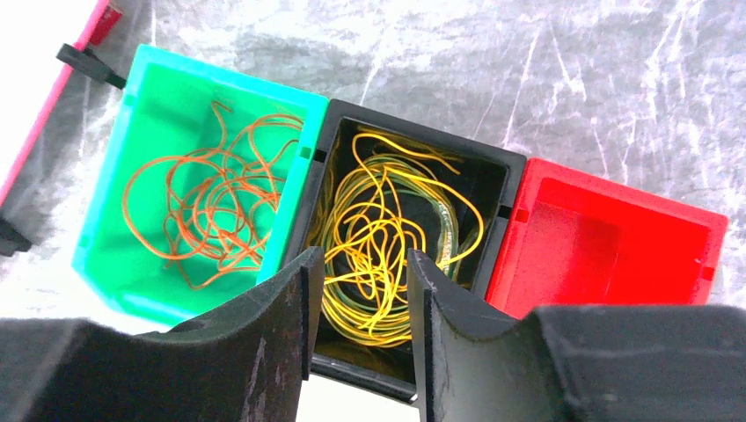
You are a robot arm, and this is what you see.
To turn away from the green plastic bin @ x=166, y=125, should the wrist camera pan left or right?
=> right
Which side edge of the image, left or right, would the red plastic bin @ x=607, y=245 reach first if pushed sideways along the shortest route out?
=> right
